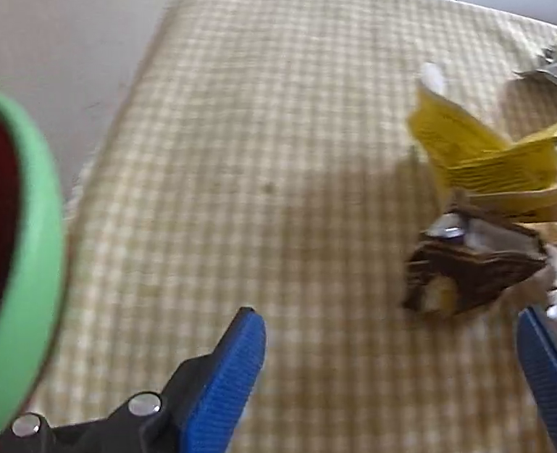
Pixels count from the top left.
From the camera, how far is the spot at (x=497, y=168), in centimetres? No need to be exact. 19 centimetres
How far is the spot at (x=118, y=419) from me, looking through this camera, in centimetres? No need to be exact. 8 centimetres
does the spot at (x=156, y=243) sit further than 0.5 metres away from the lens no
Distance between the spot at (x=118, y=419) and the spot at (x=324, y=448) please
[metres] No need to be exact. 0.12 metres
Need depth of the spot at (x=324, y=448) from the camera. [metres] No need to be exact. 0.17 metres
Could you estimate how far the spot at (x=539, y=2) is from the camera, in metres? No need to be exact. 1.20 metres
